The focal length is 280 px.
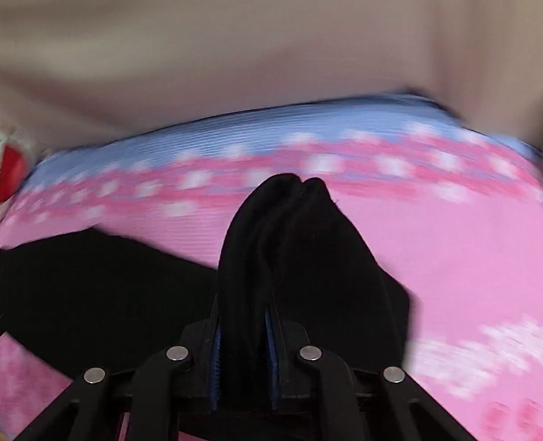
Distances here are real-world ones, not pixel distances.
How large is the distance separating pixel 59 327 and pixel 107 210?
0.217m

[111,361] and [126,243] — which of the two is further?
[126,243]

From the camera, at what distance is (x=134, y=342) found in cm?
26.2

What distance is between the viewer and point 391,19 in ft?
0.768

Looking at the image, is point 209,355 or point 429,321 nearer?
point 209,355

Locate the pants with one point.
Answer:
(282, 243)

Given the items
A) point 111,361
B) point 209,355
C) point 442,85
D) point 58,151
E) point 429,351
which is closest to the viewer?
point 209,355

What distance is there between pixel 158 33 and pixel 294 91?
20.5 centimetres

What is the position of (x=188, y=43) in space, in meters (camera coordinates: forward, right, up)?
(0.268, -0.092, 0.212)

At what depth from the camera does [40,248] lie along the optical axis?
369mm

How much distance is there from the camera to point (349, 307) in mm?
216

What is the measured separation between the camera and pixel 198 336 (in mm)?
86

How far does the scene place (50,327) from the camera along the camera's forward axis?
0.285 m

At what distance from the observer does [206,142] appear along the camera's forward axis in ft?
1.479

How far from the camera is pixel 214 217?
359mm

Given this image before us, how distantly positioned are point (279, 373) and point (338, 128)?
1.279ft

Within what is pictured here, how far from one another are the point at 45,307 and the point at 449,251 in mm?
560

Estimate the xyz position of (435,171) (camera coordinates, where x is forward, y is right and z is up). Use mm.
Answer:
(331, 228, 69)
